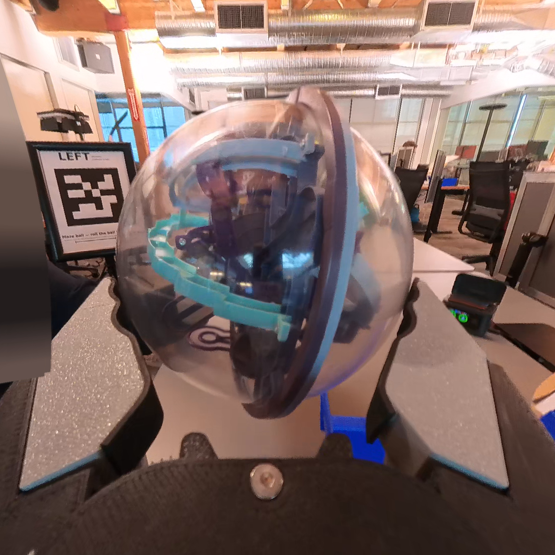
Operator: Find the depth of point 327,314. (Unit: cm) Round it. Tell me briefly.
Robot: Point 327,314 appears at a camera distance of 8 cm.
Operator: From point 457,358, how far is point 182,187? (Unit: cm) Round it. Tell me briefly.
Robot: Point 457,358 and point 182,187 sit about 11 cm from each other.
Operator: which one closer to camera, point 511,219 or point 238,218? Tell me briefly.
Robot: Of point 511,219 and point 238,218, the camera is closer to point 238,218.
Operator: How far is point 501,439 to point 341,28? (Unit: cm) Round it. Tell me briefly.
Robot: The Euclidean distance from point 501,439 to point 341,28 measures 528 cm.
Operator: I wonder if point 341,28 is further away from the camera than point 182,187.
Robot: Yep
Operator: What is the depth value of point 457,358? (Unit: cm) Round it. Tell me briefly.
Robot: The range from the camera to point 457,358 is 8 cm.
